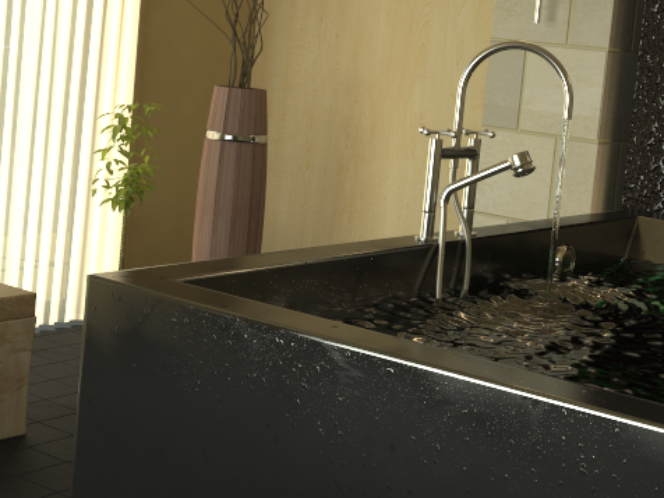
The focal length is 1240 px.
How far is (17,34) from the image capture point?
442 centimetres

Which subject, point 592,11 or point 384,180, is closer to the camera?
point 592,11

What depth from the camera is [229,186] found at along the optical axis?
432cm

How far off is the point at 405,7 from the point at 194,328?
3.20m

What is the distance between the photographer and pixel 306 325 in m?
1.83

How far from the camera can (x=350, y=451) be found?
175 cm

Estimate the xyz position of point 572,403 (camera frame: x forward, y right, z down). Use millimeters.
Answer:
(1530, 299, 192)

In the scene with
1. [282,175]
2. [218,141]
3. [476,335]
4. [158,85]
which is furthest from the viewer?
[282,175]

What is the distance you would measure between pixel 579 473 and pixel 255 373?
0.53m

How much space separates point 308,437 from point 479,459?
0.28 meters

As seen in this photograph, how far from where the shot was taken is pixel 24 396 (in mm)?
3543

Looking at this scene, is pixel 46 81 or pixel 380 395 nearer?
pixel 380 395

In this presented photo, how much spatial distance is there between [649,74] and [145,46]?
2.03 metres

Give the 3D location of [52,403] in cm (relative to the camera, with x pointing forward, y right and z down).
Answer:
(387, -84, 46)

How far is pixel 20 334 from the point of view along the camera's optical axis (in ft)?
11.5

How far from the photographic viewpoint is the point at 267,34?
5351 millimetres

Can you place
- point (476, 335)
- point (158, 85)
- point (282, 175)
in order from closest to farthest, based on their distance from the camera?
point (476, 335), point (158, 85), point (282, 175)

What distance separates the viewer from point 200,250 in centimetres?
439

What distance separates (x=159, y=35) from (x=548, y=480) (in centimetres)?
372

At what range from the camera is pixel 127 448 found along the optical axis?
2.03 meters

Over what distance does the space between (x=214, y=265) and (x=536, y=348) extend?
61 centimetres

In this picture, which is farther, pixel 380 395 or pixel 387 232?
pixel 387 232

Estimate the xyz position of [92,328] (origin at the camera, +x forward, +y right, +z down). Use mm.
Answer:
(2065, -385, 127)
